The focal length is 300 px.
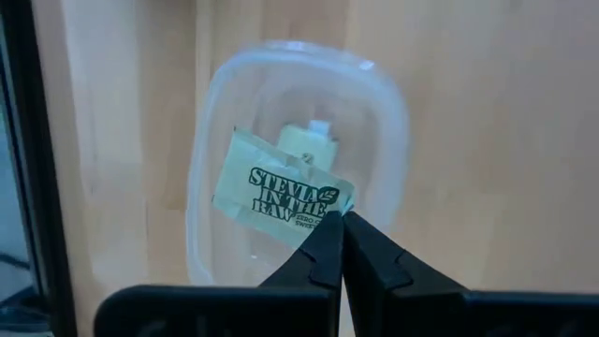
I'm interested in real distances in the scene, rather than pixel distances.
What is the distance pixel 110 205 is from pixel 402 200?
0.224 meters

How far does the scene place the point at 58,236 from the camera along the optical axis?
0.274 m

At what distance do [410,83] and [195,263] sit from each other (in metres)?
0.193

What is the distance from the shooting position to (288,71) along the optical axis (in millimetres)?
173

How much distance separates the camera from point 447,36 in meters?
0.145

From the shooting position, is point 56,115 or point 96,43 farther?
point 56,115

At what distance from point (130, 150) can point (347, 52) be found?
0.561 feet

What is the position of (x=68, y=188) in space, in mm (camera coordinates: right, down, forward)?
(-199, 15, 256)

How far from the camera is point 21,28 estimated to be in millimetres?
221

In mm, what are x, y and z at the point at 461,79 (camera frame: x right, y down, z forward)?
(78, -45, 147)

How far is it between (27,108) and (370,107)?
261 mm

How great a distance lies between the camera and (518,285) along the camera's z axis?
16.0cm

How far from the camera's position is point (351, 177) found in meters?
0.175

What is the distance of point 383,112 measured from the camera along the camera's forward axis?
0.532 ft

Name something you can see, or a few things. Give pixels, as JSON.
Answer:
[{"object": "shallow clear tub", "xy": [211, 132]}, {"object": "pale green Stevia sachet", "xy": [276, 191]}]

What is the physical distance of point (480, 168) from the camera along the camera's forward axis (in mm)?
153

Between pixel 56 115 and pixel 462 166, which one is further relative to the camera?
pixel 56 115

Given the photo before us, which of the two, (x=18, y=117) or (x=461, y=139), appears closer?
(x=461, y=139)
